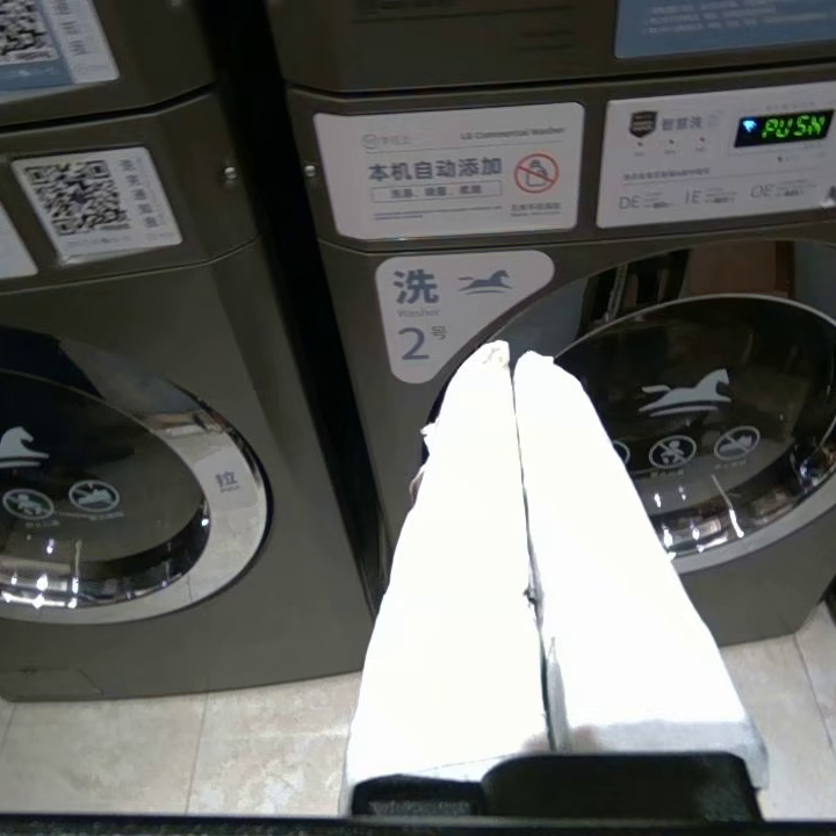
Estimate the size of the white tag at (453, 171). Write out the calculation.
Physical span ~ 18.8 cm
Edges: (326, 178), (578, 166)
Span in pixels = sqrt((578 - 326)**2 + (178 - 166)**2) = 252 px
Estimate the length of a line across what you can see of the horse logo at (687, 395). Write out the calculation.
Physical span ~ 8.0 cm
Edges: (641, 406), (718, 388)
Span in pixels = sqrt((718 - 641)**2 + (406 - 388)**2) = 79 px
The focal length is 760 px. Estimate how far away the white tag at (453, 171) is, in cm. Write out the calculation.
Distance = focal length * physical span / span in pixels = 760 * 18.8 / 252 = 56.7 cm
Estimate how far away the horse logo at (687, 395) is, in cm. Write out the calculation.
Distance = focal length * physical span / span in pixels = 760 * 8.0 / 79 = 77.0 cm
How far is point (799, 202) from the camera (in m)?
0.59
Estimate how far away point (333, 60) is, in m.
0.50
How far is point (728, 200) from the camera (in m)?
0.59
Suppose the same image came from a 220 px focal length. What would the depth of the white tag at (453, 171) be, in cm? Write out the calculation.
Distance = focal length * physical span / span in pixels = 220 * 18.8 / 252 = 16.4 cm
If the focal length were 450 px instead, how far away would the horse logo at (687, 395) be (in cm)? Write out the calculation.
Distance = focal length * physical span / span in pixels = 450 * 8.0 / 79 = 45.6 cm
